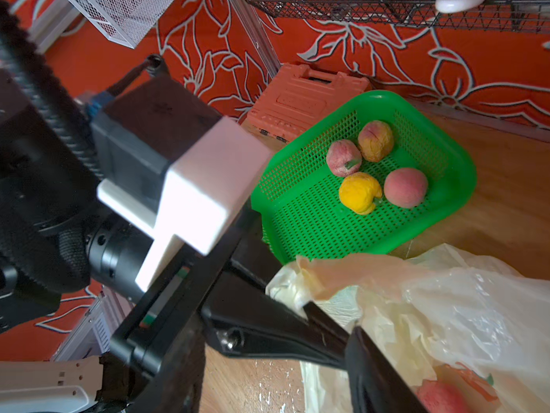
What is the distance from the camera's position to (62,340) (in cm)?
75.2

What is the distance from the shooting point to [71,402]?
395mm

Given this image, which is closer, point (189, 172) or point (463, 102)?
point (189, 172)

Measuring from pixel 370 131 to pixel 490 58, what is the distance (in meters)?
0.20

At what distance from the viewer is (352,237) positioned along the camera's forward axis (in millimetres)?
492

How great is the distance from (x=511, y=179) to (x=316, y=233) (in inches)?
12.95

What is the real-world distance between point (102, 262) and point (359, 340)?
14.2cm

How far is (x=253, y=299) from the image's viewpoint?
5.28 inches

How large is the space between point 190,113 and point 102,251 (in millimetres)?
107

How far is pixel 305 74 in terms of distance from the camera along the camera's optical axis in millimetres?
663

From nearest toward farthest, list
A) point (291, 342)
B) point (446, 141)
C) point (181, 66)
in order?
point (291, 342), point (446, 141), point (181, 66)

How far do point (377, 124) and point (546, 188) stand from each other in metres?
0.27

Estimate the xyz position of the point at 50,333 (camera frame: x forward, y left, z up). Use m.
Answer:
(0.722, 0.597, -0.312)

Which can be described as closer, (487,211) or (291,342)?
(291,342)

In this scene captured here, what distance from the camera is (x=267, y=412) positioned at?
44.9cm

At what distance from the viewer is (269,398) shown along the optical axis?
45.5cm

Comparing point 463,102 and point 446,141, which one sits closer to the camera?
point 446,141

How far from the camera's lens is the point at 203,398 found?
1.659 feet

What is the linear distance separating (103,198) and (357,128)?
0.52 metres

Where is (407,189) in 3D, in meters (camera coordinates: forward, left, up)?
(0.423, -0.215, 0.028)

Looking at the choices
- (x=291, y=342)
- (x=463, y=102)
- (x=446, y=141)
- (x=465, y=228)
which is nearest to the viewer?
(x=291, y=342)

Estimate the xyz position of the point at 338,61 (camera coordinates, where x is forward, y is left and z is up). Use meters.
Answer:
(0.631, -0.156, 0.335)

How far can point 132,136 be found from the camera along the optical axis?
0.261 ft
